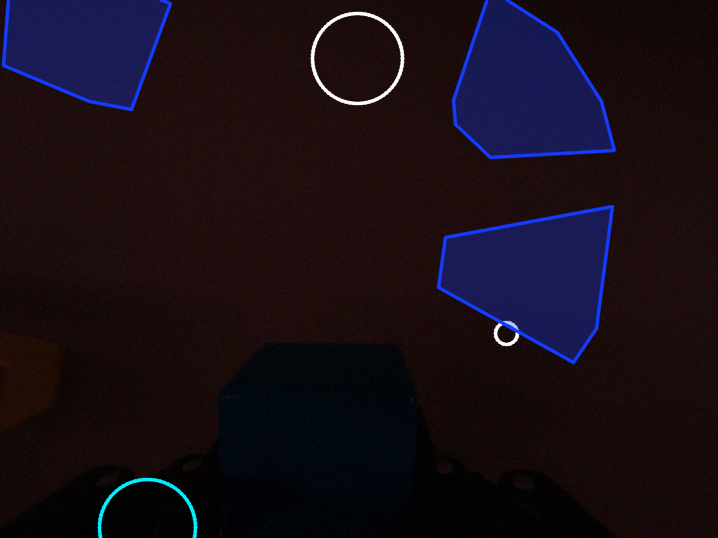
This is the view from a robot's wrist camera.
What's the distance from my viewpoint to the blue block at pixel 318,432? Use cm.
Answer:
10.7 cm
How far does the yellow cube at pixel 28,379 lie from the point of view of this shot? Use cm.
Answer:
29.6 cm
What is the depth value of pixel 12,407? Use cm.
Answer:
28.7 cm
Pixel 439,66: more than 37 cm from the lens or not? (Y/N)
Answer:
N
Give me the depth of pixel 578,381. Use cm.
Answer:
30.2 cm
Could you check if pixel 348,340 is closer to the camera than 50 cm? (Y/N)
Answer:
Y
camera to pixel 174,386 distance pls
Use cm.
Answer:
32.4 cm
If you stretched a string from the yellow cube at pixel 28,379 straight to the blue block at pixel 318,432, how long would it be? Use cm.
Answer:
29.1 cm
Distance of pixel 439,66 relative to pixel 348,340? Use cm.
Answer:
19.9 cm
